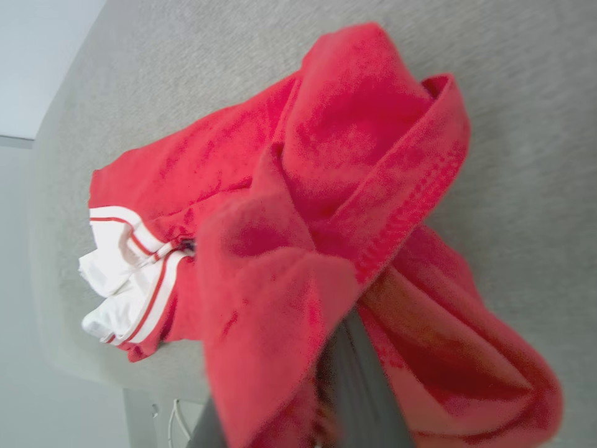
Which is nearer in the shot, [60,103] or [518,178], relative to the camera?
[518,178]

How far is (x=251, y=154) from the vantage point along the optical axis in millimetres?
184

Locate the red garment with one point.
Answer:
(298, 248)

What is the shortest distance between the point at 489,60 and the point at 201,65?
0.627 ft

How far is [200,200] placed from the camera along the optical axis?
0.213 meters

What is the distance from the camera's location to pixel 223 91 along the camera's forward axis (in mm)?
212

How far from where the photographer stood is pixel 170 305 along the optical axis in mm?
244

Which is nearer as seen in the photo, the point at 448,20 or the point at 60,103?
the point at 448,20

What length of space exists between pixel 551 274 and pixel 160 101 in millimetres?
291

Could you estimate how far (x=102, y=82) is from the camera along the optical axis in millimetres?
340

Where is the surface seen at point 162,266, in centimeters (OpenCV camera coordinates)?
(-10.9, 3.3, 24.1)

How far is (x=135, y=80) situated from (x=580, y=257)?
1.154ft

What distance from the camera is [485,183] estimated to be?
0.129m

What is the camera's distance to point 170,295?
0.240 meters

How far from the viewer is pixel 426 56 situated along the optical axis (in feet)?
0.451

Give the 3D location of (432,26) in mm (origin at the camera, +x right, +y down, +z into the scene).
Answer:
(62, -91, 136)

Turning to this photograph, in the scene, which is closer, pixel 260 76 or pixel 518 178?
pixel 518 178

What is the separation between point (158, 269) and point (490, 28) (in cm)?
25.9
